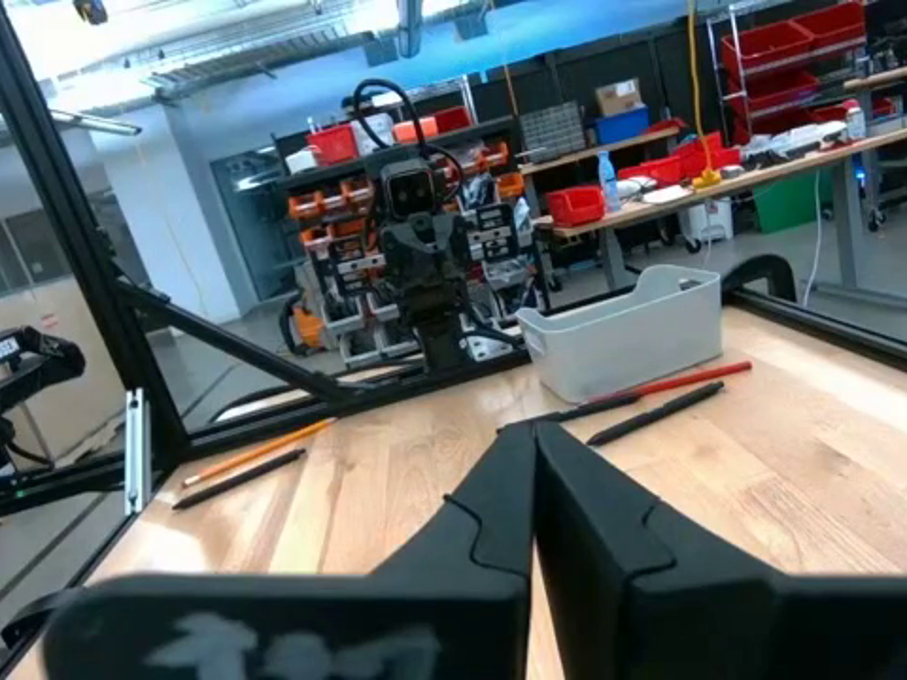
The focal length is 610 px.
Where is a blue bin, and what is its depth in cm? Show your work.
Location: (624, 125)
Endpoints: (598, 133), (649, 119)
Size in the image = √((649 - 598)² + (133 - 119)²) = 53 px
Physical size ≈ 37.7 cm
Depth = focal length · physical size / size in the image = 610 · 37.7 / 53 = 433.9 cm
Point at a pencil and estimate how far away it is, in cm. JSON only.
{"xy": [297, 435], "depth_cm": 73.3}
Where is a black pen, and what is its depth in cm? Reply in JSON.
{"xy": [703, 393], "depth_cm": 54.9}
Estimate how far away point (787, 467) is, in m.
0.416
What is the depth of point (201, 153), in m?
4.942
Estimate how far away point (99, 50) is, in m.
4.128
